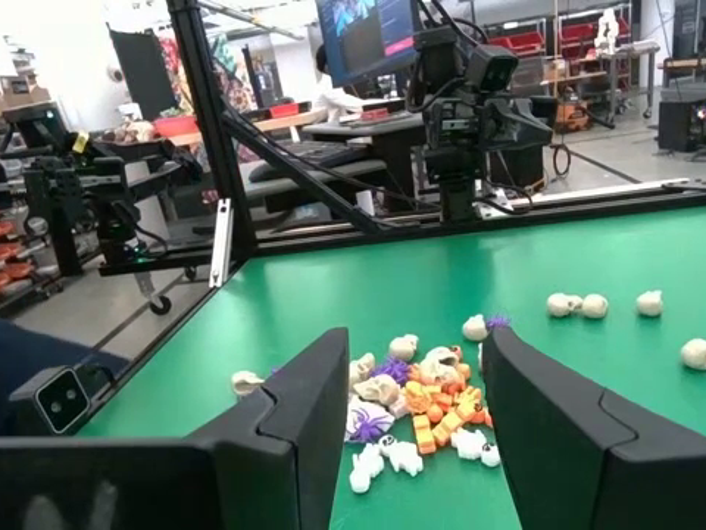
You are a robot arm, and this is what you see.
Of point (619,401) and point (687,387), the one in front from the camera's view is point (619,401).
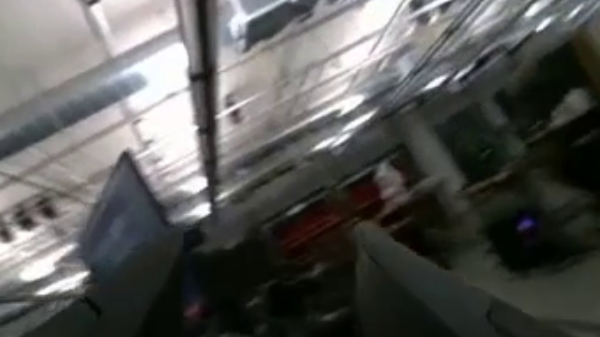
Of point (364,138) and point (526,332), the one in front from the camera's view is point (526,332).
